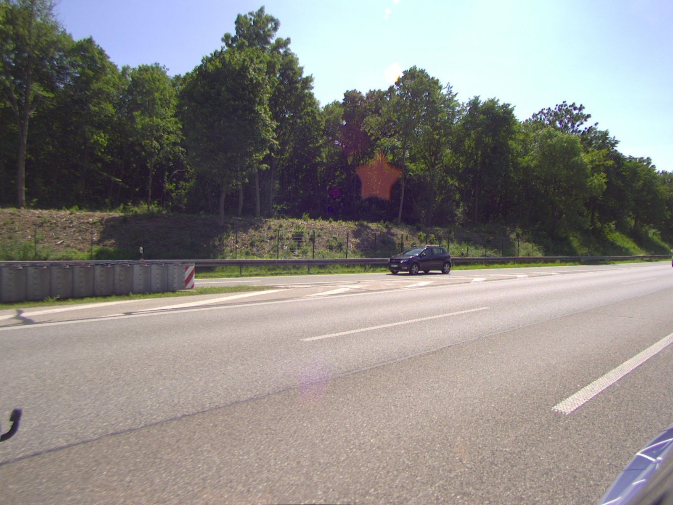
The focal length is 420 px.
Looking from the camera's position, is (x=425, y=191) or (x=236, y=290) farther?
(x=425, y=191)

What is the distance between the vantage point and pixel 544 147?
5194 cm

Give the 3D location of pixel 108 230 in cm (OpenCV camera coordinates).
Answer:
(-1402, -127, 2496)

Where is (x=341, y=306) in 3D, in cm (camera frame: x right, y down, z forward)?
(12, 128, 1035)

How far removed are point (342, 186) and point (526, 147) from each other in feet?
85.6

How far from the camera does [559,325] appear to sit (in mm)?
8198

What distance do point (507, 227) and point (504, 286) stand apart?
34621mm

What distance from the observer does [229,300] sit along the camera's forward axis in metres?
11.2

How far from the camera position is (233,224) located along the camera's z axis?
95.4 feet

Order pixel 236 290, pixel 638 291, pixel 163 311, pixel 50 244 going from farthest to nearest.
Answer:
1. pixel 50 244
2. pixel 638 291
3. pixel 236 290
4. pixel 163 311

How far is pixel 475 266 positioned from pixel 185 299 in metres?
23.9

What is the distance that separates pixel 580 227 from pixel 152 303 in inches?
2435

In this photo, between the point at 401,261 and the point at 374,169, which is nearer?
the point at 401,261

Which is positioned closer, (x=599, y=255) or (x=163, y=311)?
(x=163, y=311)

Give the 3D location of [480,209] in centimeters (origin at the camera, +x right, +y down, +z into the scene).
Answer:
(1777, -512, 5277)

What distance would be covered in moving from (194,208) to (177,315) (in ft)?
99.8

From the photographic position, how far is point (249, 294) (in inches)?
493

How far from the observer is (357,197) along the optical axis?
55.4m

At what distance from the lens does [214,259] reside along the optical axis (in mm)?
19765

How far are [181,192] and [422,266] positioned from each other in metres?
24.5

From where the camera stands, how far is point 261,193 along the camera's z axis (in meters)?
41.6

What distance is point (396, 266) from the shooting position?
923 inches

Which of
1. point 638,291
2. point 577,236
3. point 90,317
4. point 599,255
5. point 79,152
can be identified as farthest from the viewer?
point 577,236
